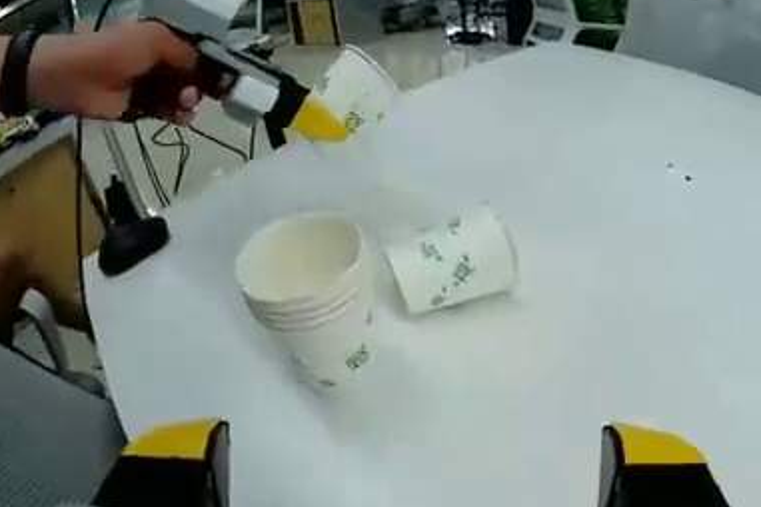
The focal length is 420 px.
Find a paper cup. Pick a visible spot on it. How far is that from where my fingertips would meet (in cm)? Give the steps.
Where the fingertips would meet: pixel (447, 395), depth ≈ 12.8 cm
Paper cup: pixel (460, 260), depth ≈ 28.5 cm
Forward = object depth − fingertip depth = 28.5 − 12.8 = 15.7 cm
Right of the fingertips ≈ 2.2 cm
Down from the fingertips ≈ -3.0 cm
Distance = √(forward² + right² + down²) = √(15.7² + 2.2² + (-3.0)²) = 16.1 cm
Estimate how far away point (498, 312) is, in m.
0.311
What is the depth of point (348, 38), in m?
4.385
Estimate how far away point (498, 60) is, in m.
0.888
